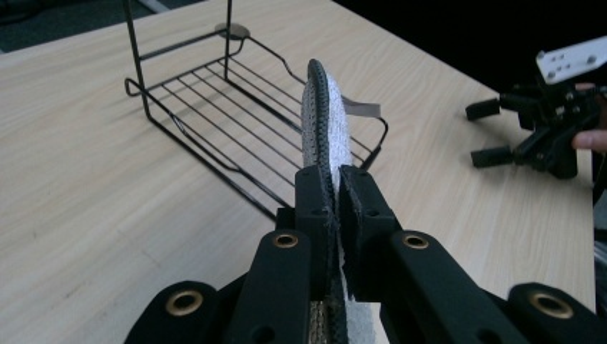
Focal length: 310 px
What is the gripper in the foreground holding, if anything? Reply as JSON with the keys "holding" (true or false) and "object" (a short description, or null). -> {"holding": true, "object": "grey slipper"}
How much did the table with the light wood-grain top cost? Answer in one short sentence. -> The photo can't show how much the table cost.
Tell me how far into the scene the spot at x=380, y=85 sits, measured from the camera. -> Approximately 0.448 m
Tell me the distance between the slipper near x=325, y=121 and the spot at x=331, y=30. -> Approximately 0.441 m
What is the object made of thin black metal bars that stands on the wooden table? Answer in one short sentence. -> It is a black wire rack.
